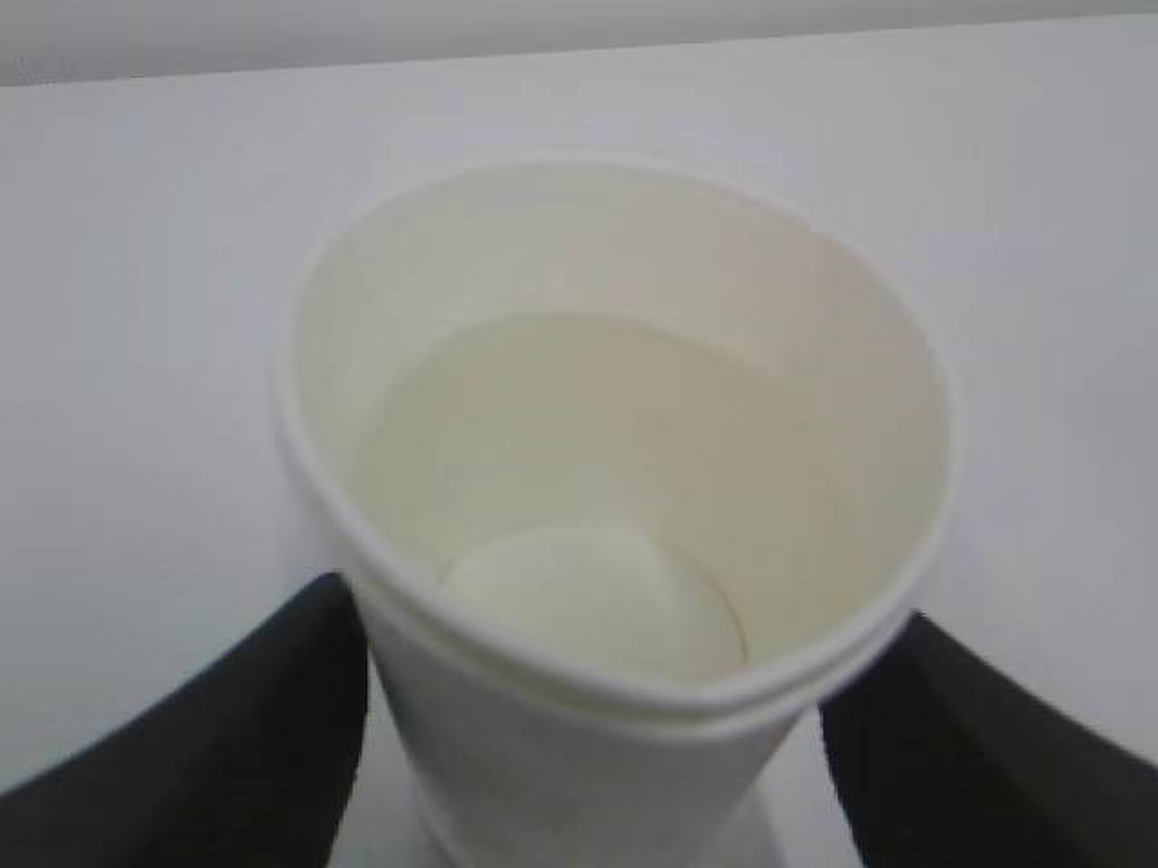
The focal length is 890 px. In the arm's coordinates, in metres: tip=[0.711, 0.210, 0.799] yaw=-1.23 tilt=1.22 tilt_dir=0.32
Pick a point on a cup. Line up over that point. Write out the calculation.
Cup: at (616, 471)
Spot straight below the gripper: (576, 786)
Gap right in the image ≈ 0.004 m
Gap up in the image ≈ 0.038 m
Image right, in the arm's axes = (cos(yaw), sin(yaw)) = (cos(-1.23), sin(-1.23)) = (0.334, -0.942)
Image up, in the arm's axes = (-sin(yaw), cos(yaw)) = (0.942, 0.334)
Move = gap right × image right + gap up × image up = 0.004 × (0.334, -0.942) + 0.038 × (0.942, 0.334) = (0.037, 0.009) m
Target = tip + move = (0.711, 0.210) + (0.037, 0.009) = (0.748, 0.219) m
Length of the move = √(0.037² + 0.009²) = 0.038 m
Lined up before moving (within 0.02 m)? 0.038 ≥ 0.02, so no
